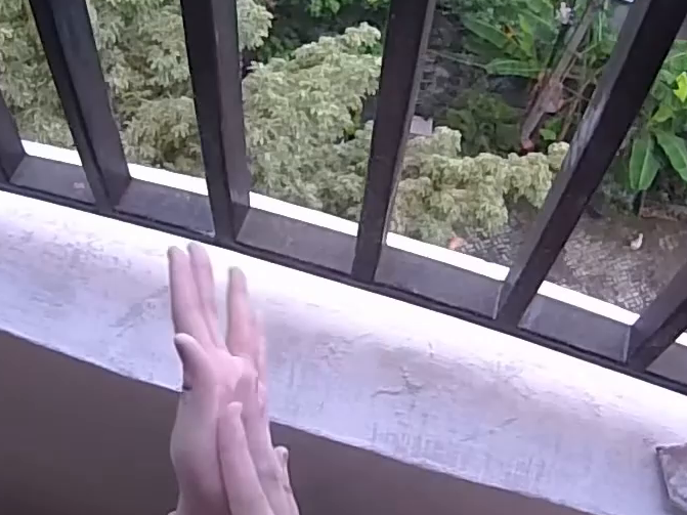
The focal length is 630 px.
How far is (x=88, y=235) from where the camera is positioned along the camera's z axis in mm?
571

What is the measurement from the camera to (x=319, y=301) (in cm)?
55.0

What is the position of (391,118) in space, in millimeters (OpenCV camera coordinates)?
(26, -76, 339)

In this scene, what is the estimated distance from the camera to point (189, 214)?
0.502m

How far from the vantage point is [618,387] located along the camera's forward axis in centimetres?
52.2

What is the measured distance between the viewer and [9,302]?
51.7 centimetres

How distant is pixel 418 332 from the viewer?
538 mm

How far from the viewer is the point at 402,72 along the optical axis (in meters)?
0.312

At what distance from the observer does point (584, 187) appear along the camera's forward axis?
32.9 centimetres

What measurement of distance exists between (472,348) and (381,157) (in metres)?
0.234

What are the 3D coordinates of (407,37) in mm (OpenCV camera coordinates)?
(31, -107, 292)

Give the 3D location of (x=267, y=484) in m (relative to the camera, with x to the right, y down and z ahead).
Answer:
(-0.037, 0.112, 0.297)

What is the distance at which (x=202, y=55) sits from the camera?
1.118 ft
